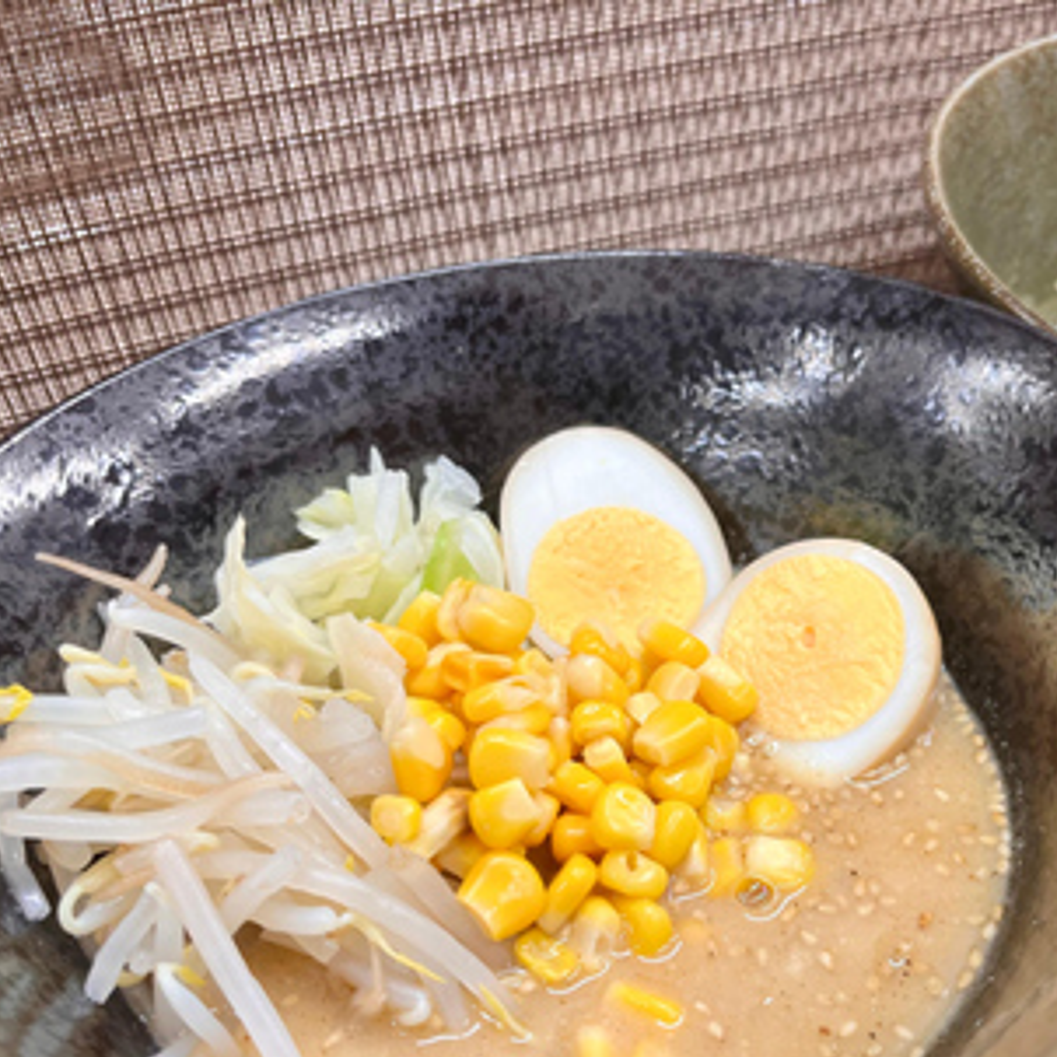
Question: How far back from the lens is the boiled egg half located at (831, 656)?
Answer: Roughly 35 cm from the viewpoint.

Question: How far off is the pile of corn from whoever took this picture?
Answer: I'd say 32 cm.

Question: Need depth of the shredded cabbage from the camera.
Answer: Somewhere near 35 cm.

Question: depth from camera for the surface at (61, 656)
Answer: Looks like 32 cm.

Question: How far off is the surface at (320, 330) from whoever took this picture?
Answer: The camera is 35 cm from the surface at (320, 330).

